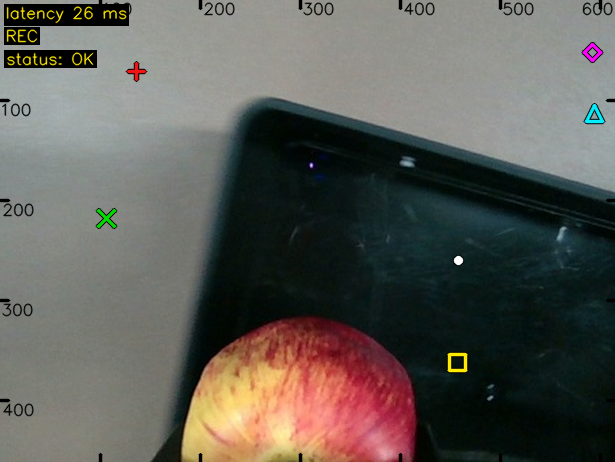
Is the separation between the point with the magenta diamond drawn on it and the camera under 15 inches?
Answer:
Yes
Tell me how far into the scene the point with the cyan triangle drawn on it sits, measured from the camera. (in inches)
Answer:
10.6
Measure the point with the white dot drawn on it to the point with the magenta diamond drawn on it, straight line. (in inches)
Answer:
5.0
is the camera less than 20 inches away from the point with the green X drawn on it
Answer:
Yes
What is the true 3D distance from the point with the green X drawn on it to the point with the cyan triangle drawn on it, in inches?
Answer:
10.5
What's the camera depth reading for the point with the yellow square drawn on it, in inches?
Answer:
11.4
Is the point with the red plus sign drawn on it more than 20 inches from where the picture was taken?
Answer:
No
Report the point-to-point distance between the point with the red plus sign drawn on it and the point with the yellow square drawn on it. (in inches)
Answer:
9.2
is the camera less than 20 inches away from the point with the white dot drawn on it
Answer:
Yes
